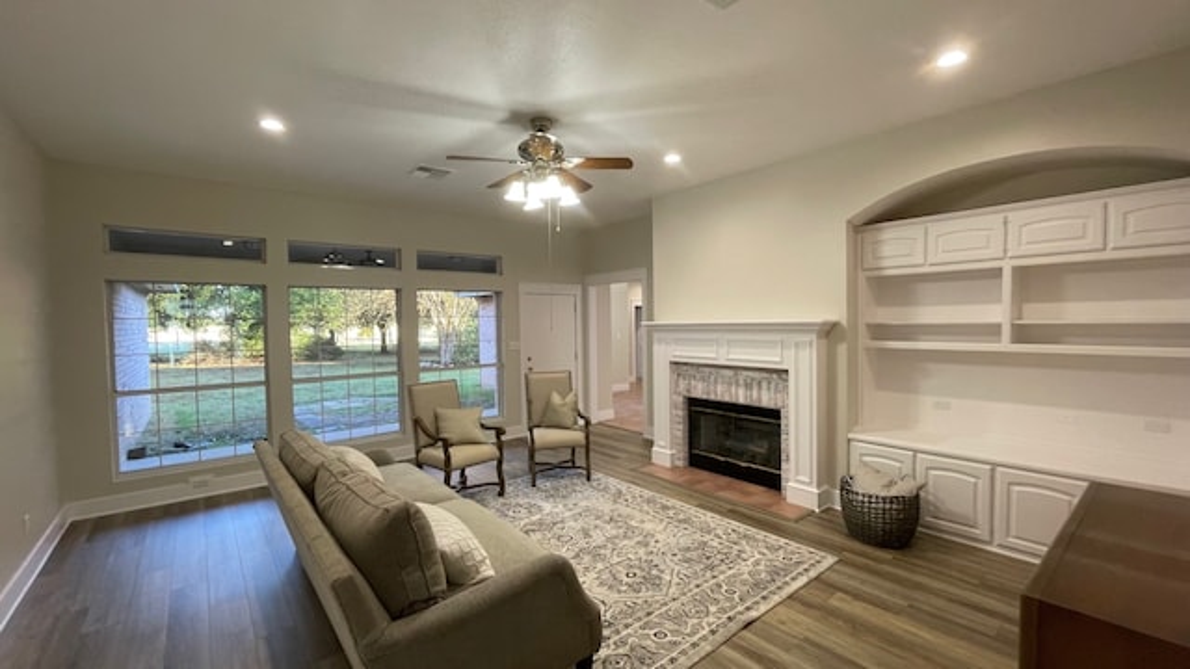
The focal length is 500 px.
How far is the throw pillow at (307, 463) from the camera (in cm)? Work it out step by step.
Endpoints: (327, 445), (306, 495)
True size ≈ 28.4 cm
Size in pixels = sqrt((327 - 306)^2 + (495 - 445)^2) = 54 px
Distance = focal length * true size / size in pixels = 500 * 28.4 / 54 = 263.0 cm
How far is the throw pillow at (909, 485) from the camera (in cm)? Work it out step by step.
Endpoints: (889, 486), (924, 486)
True size ≈ 23.2 cm
Size in pixels = 924 - 889 = 35 px
Distance = focal length * true size / size in pixels = 500 * 23.2 / 35 = 331.4 cm
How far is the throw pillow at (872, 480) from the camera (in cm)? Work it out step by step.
Endpoints: (851, 473), (894, 489)
True size ≈ 31.9 cm
Size in pixels = sqrt((894 - 851)^2 + (489 - 473)^2) = 46 px
Distance = focal length * true size / size in pixels = 500 * 31.9 / 46 = 346.7 cm
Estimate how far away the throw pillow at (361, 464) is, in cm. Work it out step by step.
Endpoints: (330, 448), (384, 477)
True size ≈ 36.2 cm
Size in pixels = sqrt((384 - 330)^2 + (477 - 448)^2) = 61 px
Distance = focal length * true size / size in pixels = 500 * 36.2 / 61 = 296.7 cm
